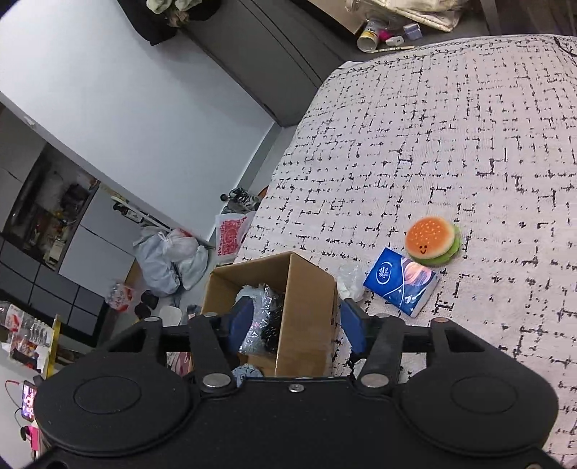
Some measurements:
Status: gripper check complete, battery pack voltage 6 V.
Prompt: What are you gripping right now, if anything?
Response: Nothing clearly visible

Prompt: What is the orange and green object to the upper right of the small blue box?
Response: A burger-shaped toy

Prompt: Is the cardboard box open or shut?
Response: Open

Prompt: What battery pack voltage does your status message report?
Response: The status message reports a battery pack voltage of 6 V.

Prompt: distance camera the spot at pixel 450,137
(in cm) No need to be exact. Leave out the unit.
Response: 32

